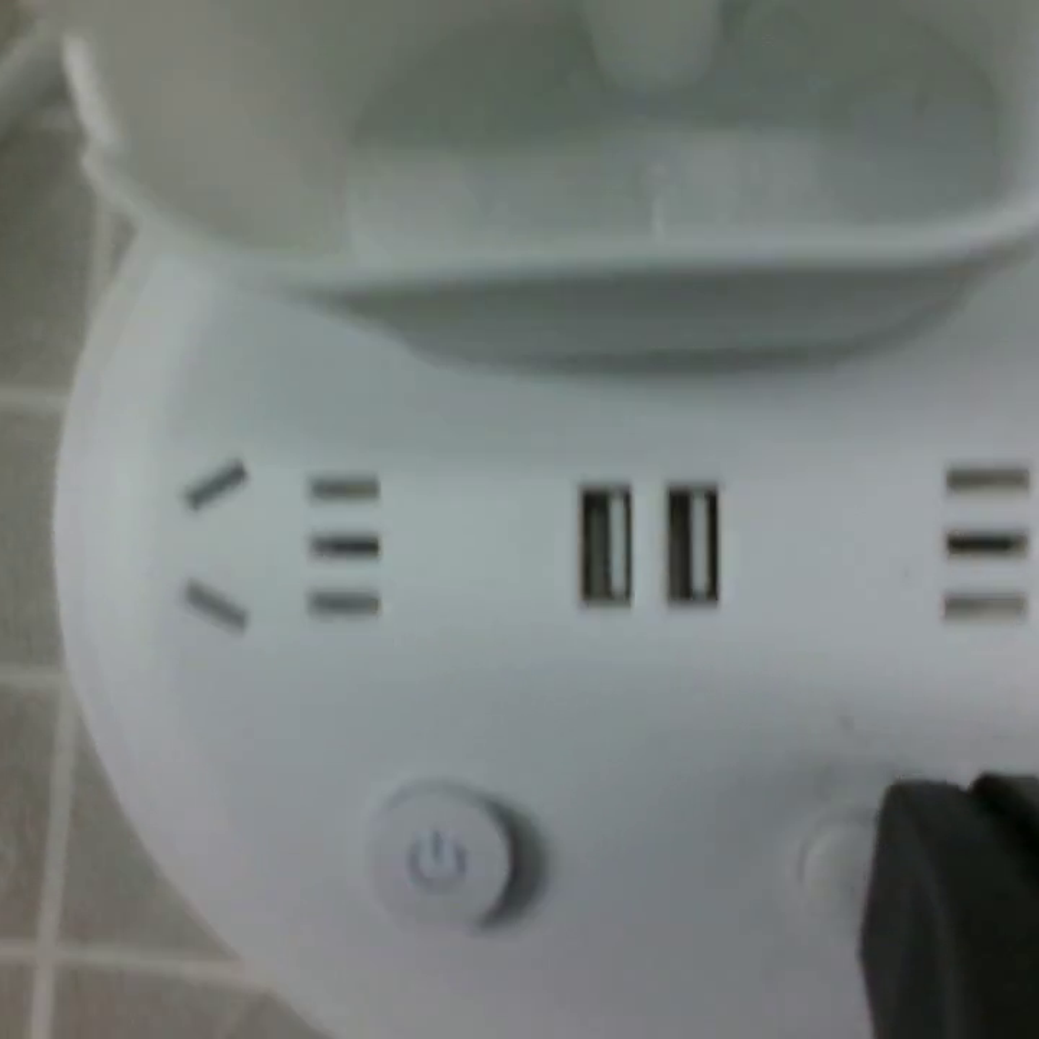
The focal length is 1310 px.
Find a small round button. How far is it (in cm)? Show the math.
Pixel: (439, 856)
Opposite edges: (368, 856), (511, 856)
Apparent size = 511 − 368 = 143 px
Actual size ≈ 1.6 cm
Depth = focal length × actual size ÷ apparent size = 1310 × 1.6 ÷ 143 = 14.7 cm
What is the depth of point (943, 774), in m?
0.137
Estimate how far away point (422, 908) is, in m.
0.145
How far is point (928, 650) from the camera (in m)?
0.137
